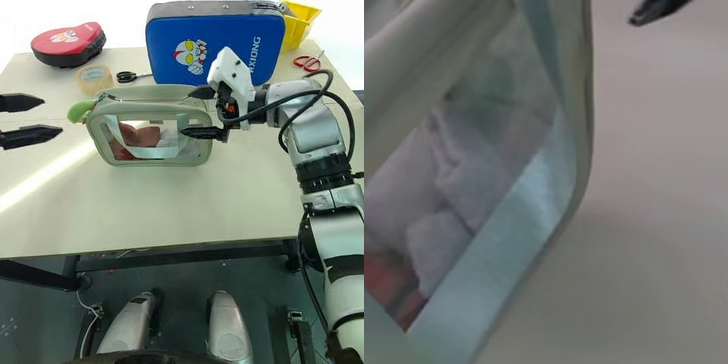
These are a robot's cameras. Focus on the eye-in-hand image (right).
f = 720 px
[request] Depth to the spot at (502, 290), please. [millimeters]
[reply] 292 mm
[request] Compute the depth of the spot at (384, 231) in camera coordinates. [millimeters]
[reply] 283 mm
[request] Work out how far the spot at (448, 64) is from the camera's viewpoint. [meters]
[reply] 0.218 m
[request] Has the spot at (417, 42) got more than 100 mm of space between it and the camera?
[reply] Yes
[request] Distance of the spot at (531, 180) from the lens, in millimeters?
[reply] 303 mm
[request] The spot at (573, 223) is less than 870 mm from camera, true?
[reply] Yes
